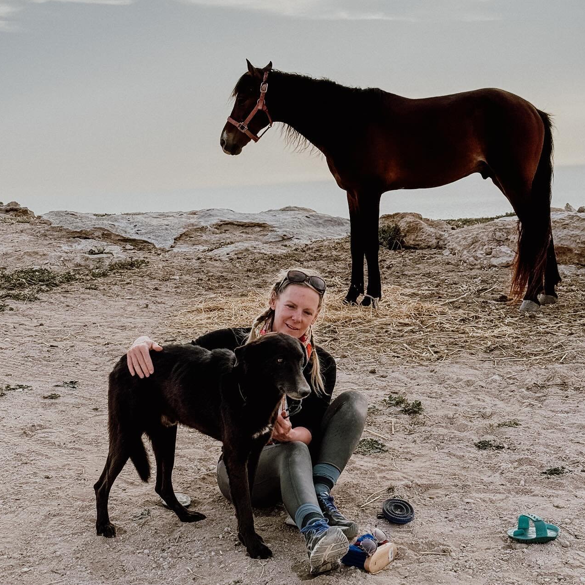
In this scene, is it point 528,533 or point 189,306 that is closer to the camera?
point 528,533

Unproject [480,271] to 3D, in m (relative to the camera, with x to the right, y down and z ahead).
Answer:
(2.40, -0.27, 8.77)

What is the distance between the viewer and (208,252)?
34.5 ft

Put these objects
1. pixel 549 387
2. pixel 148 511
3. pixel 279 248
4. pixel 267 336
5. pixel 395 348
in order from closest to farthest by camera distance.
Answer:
pixel 267 336 < pixel 148 511 < pixel 549 387 < pixel 395 348 < pixel 279 248

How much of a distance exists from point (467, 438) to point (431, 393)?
0.77m

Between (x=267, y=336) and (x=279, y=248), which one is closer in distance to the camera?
(x=267, y=336)

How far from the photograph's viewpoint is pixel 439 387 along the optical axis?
15.7ft

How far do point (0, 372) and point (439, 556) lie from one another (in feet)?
12.2

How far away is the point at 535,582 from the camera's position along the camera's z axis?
2511mm

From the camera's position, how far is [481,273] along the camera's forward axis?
340 inches

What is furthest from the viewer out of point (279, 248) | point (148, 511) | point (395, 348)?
point (279, 248)

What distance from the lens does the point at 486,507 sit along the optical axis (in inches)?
123

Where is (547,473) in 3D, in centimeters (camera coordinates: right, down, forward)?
(129, 92, 346)

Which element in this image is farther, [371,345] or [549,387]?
[371,345]

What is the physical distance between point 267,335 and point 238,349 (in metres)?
0.12

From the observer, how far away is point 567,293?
24.9ft

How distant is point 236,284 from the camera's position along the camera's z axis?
8713 mm

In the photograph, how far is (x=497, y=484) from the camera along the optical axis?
3365 mm

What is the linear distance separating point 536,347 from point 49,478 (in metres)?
3.97

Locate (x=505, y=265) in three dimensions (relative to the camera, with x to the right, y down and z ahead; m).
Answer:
(2.74, -0.35, 8.84)

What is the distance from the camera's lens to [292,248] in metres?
10.7

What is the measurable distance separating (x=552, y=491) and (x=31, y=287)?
6.70 metres

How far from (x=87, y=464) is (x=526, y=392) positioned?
2901 millimetres
